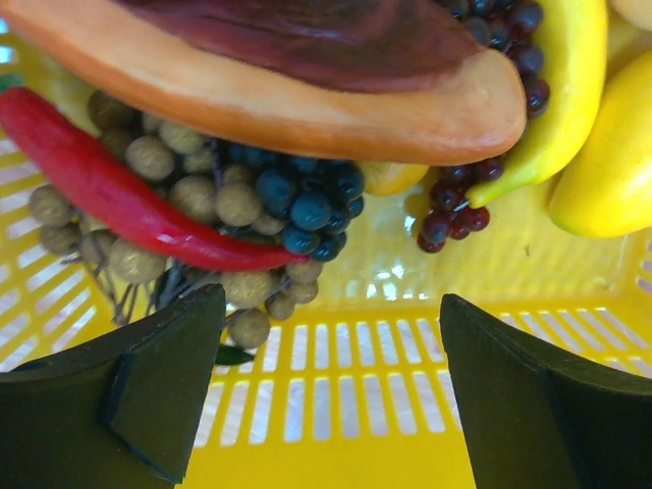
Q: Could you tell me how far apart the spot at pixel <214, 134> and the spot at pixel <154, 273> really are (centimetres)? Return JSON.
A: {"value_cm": 8.3}
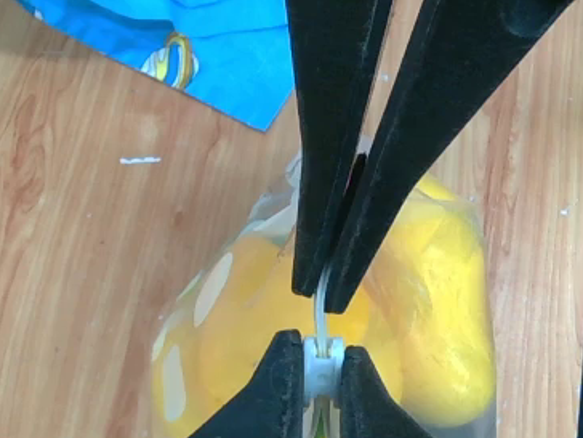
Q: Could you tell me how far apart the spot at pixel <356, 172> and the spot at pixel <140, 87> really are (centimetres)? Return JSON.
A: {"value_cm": 34.3}
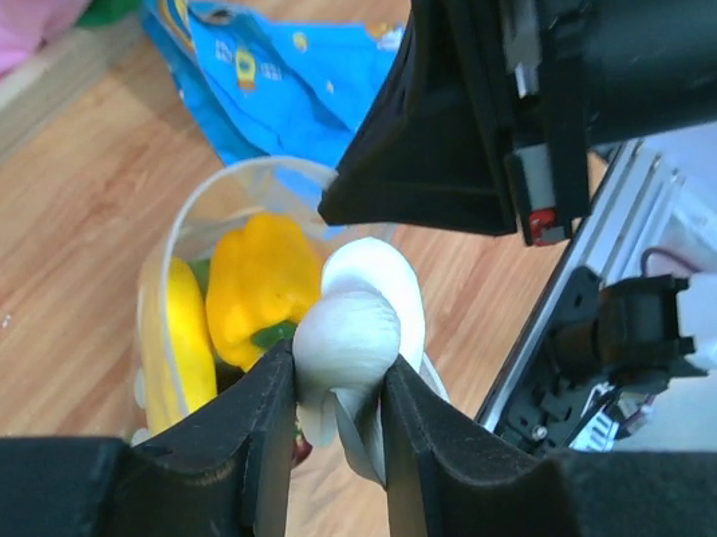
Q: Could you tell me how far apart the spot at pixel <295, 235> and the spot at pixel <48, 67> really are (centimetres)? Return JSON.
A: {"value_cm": 25.9}
